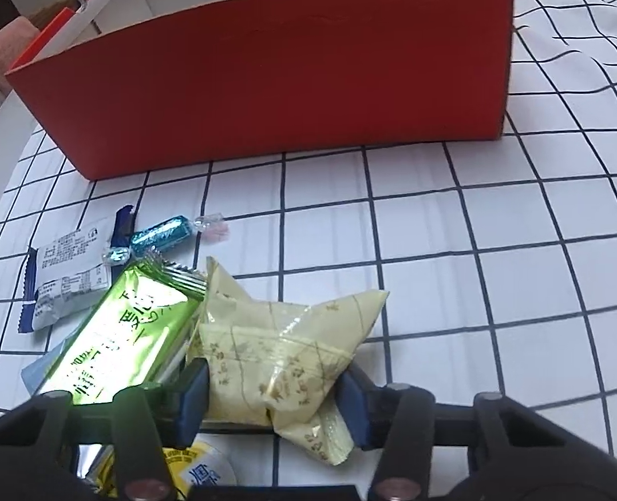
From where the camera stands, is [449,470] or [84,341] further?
[84,341]

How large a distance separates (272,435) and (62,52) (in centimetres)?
21.4

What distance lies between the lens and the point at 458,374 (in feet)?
0.533

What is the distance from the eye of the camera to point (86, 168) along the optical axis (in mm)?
267

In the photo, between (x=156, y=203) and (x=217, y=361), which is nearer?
(x=217, y=361)

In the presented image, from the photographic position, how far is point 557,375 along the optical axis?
0.498 ft

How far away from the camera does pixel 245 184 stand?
0.796ft

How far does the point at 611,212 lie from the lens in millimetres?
185

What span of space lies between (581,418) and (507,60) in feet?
0.538

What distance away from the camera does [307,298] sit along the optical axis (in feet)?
0.643

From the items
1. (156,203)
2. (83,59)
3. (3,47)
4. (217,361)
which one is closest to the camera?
(217,361)

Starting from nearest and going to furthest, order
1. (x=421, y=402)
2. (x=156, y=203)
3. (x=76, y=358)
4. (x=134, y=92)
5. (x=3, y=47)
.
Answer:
(x=421, y=402), (x=76, y=358), (x=134, y=92), (x=156, y=203), (x=3, y=47)

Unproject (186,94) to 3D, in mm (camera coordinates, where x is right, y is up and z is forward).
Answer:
(-63, 83, 209)

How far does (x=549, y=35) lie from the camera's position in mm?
273

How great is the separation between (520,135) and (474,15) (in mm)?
92

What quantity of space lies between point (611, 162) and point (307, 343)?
0.687ft

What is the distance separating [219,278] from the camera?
14.8cm

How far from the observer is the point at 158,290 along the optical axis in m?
0.186

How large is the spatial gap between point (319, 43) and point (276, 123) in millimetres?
60

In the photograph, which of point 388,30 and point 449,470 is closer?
point 449,470

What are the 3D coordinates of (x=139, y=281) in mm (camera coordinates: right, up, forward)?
(-79, -14, 188)

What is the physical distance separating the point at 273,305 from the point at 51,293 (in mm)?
148

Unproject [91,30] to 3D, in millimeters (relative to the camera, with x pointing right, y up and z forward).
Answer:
(-164, 174, 267)
